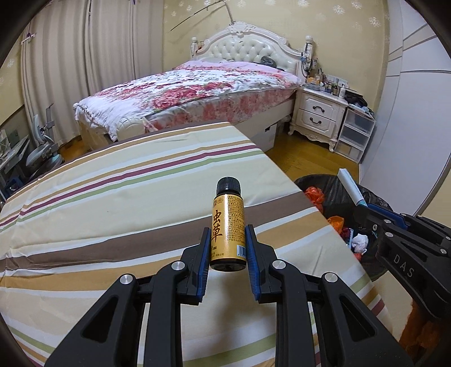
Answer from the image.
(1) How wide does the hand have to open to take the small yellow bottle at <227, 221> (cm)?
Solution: 2.1
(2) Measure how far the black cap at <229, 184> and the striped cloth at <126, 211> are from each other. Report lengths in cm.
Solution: 14.4
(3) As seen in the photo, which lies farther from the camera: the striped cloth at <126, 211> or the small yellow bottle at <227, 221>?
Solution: striped cloth
